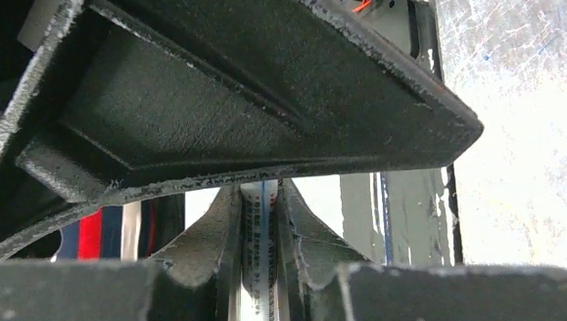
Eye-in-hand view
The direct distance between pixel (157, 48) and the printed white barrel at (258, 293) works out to 74 millimetres.
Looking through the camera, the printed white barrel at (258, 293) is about 120 millimetres away.
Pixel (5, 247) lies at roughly 95 millimetres from the camera.
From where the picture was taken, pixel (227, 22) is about 75 millimetres away.
